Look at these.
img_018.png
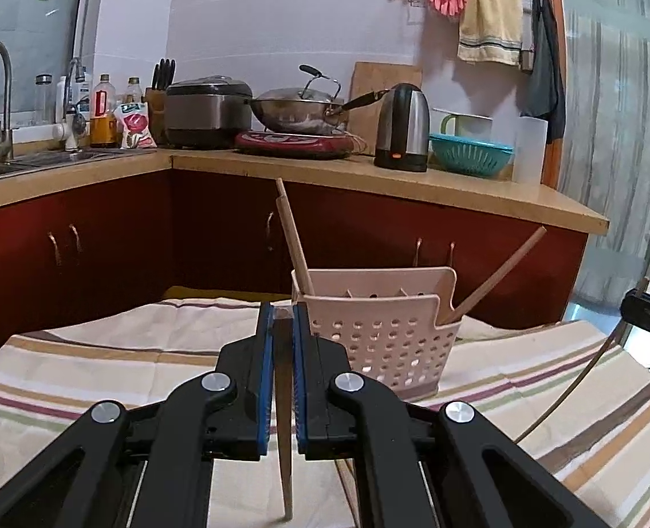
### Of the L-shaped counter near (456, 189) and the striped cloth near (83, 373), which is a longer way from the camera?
the L-shaped counter

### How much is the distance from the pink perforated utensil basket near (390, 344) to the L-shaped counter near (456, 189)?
roughly 464 millimeters

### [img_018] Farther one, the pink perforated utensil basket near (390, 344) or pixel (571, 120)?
pixel (571, 120)

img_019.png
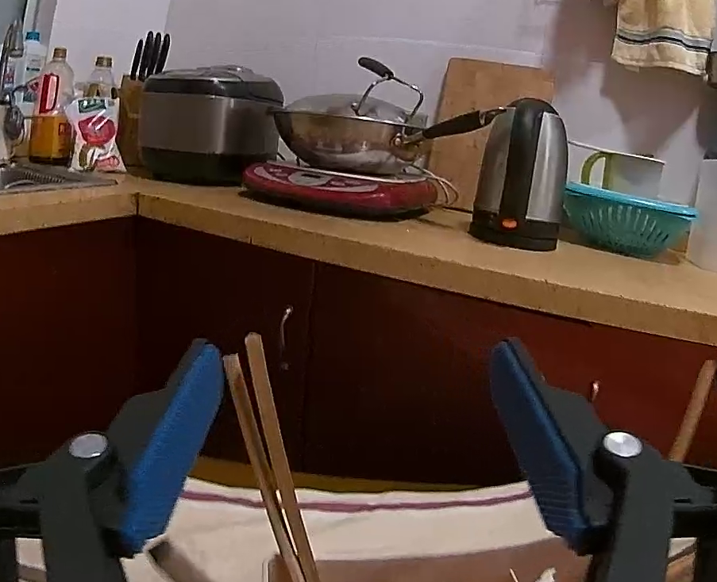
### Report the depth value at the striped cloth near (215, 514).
roughly 392 millimeters

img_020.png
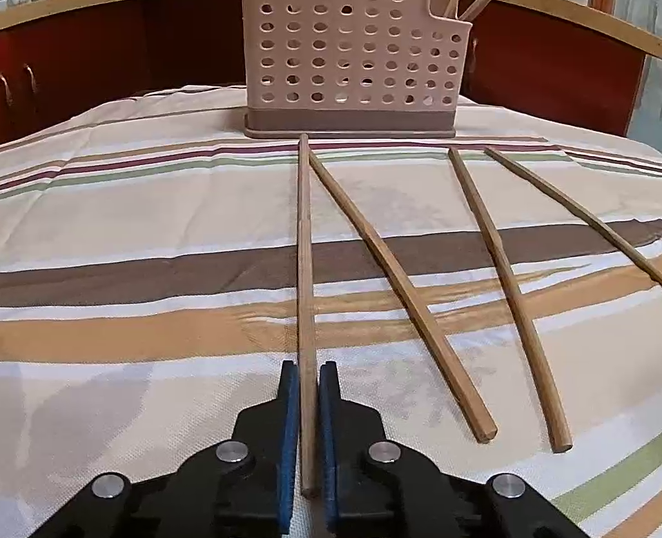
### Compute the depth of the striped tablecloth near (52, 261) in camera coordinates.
roughly 170 millimeters

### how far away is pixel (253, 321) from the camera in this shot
roughly 150 millimeters

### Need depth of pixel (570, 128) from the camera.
roughly 418 millimeters

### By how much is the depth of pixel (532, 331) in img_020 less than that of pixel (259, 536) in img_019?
227 millimeters

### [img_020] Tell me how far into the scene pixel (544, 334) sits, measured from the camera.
roughly 152 millimeters

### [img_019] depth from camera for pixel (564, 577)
roughly 222 millimeters

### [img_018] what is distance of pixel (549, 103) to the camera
roughly 909 millimeters

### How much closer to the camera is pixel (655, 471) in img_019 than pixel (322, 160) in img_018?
852 millimeters

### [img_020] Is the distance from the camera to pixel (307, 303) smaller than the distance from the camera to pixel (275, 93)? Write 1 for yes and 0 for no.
1

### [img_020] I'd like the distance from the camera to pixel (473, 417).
roughly 119 millimeters

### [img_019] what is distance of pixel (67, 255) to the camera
roughly 654 millimeters

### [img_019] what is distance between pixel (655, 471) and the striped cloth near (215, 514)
roughly 403 millimeters

